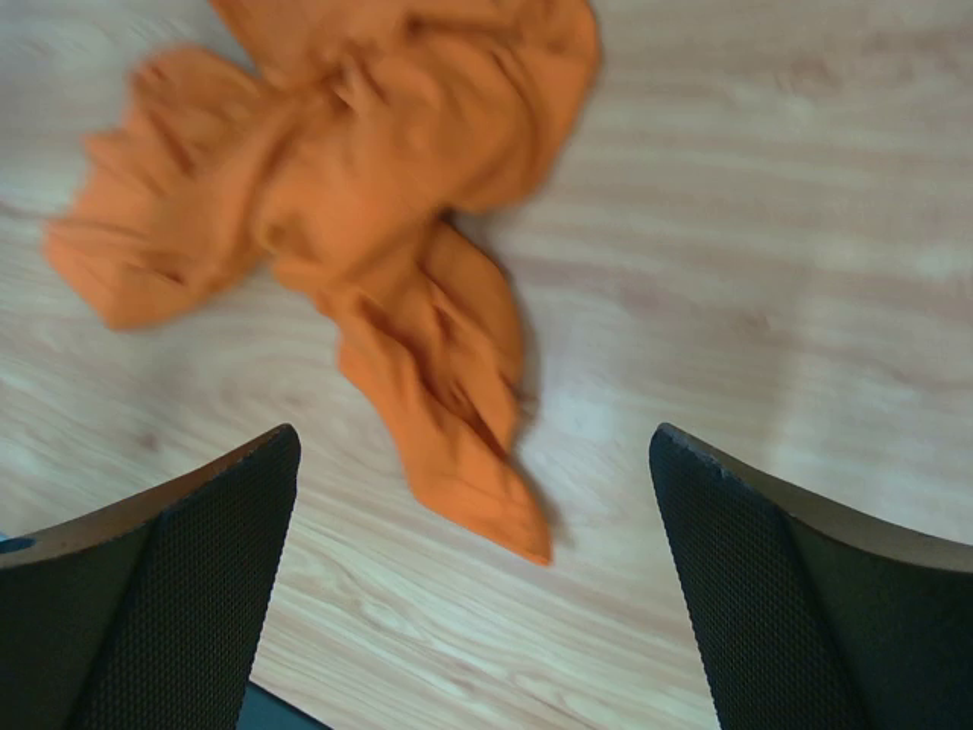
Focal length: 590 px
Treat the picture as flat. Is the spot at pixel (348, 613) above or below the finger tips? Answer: Below
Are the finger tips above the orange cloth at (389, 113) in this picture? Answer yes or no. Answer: No
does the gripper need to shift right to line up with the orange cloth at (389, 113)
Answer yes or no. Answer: No
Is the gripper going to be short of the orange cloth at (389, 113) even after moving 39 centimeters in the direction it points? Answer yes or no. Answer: No
